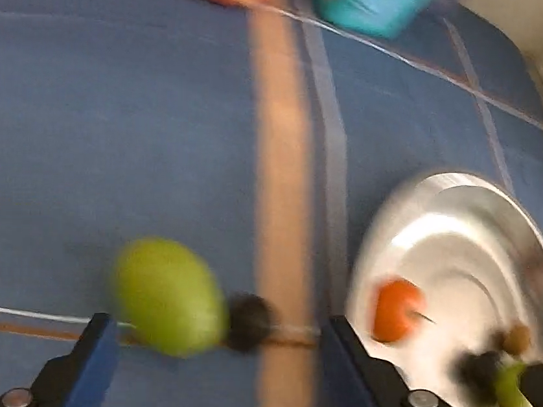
Query: Which is horizontally closer to the right edge of the image, the orange seen at (401,301) or the green fruit seen at (167,292)?
A. the green fruit
B. the orange
Result: B
Query: Copying the photo's arrangement of the green fruit seen at (167,292) and the orange seen at (401,301) onto a shelf, which side would the orange seen at (401,301) occupy, left or right?
A. right
B. left
Result: A
